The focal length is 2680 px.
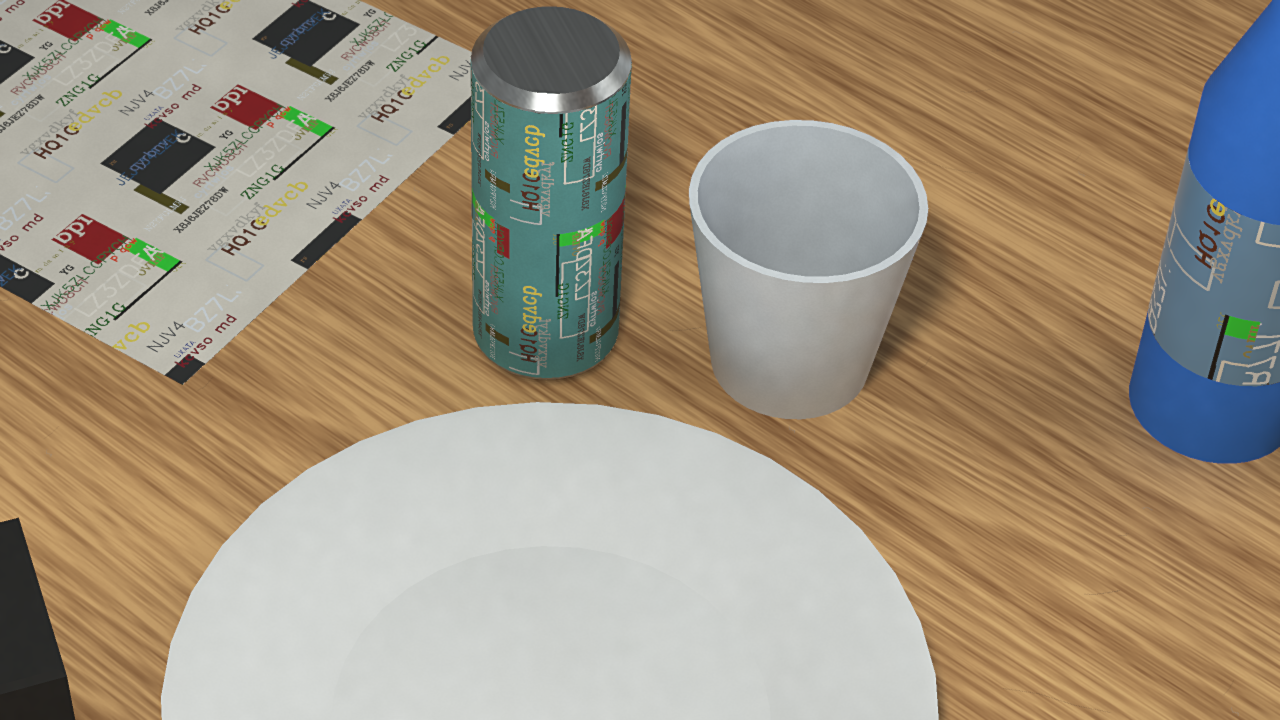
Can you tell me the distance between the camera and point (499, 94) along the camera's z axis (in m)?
0.87

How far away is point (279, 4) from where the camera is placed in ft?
3.62

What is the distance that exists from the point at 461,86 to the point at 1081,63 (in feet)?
0.83

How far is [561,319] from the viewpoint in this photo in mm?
935

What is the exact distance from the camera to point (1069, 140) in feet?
3.49

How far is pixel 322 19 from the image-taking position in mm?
1097

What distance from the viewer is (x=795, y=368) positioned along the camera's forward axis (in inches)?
36.50

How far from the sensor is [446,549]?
0.90 m

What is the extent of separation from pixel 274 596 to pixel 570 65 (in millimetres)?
198

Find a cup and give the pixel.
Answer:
(801, 228)

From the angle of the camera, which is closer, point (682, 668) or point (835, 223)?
point (682, 668)

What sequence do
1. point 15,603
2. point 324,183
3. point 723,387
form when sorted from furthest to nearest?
point 324,183 → point 723,387 → point 15,603

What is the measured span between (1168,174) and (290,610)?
1.311ft

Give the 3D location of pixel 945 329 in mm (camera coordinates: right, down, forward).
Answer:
(113, -11, 987)

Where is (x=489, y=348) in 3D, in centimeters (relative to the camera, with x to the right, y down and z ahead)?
(-5.4, -0.4, 95.7)

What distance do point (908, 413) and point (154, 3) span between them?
0.37 metres

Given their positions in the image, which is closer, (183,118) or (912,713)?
(912,713)

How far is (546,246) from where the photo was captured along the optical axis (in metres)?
0.91
